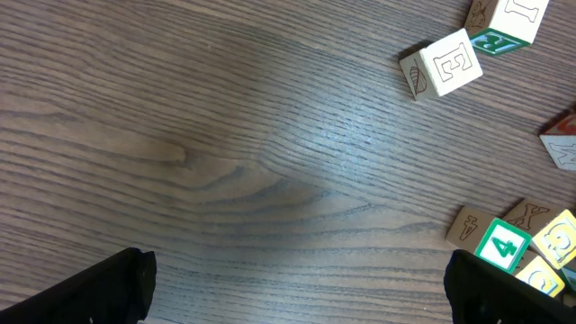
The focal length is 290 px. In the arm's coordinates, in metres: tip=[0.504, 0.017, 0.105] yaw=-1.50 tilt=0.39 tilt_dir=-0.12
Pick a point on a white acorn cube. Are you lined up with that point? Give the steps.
White acorn cube: pixel (441, 67)
Going straight down, the gripper lands at: (275, 200)
Offset right in the picture ≈ 0.096 m
Offset up in the picture ≈ 0.085 m
Picture right, in the arm's axes = (cos(yaw), sin(yaw)) = (cos(-1.50), sin(-1.50)) = (0.071, -0.997)
Picture up, in the arm's axes = (-sin(yaw), cos(yaw)) = (0.997, 0.071)
Move = offset right · picture right + offset up · picture up = 0.096 · (0.071, -0.997) + 0.085 · (0.997, 0.071) = (0.092, -0.090) m
Goal = tip + move = (0.504, 0.017) + (0.092, -0.090) = (0.596, -0.073) m
Distance to move = √(0.092² + (-0.090)²) = 0.129 m
Lined up (within 0.02 m)? 0.129 ≥ 0.02, so no
